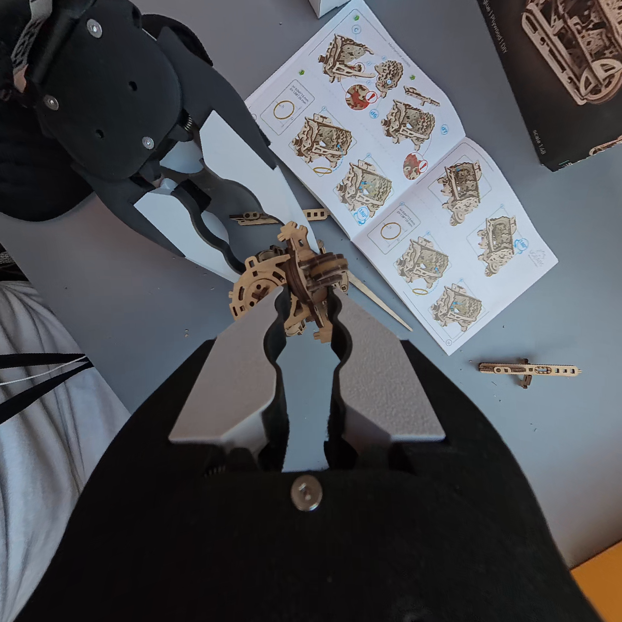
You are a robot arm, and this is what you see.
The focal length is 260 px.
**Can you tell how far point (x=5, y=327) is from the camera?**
24.0 centimetres

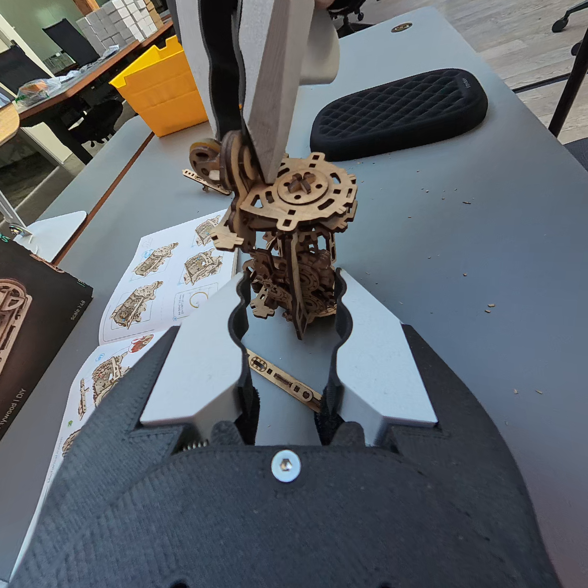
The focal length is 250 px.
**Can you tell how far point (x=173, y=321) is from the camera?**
22.0 centimetres

